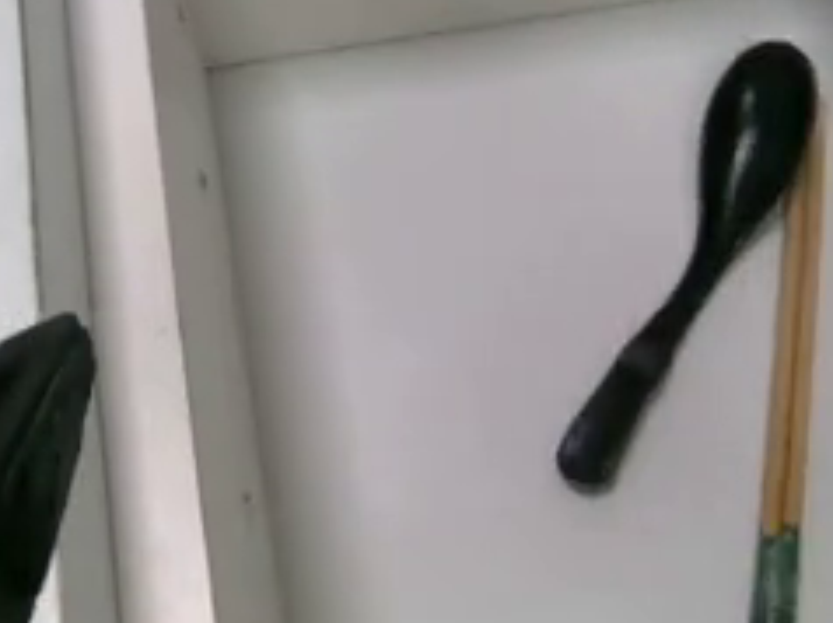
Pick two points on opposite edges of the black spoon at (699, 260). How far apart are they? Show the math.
Real size ~ 16.9 cm
Edge pixels: (600, 487), (793, 48)
Size in the image = sqrt((793 - 600)**2 + (487 - 48)**2) = 480 px
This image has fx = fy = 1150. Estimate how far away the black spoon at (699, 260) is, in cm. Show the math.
Distance from the camera = focal length * real size / size in the image = 1150 * 16.9 / 480 = 40.5 cm
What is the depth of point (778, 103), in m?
0.394
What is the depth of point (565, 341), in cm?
39.3
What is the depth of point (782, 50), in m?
0.400
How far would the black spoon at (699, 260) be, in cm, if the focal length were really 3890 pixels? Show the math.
Distance from the camera = focal length * real size / size in the image = 3890 * 16.9 / 480 = 137.0 cm
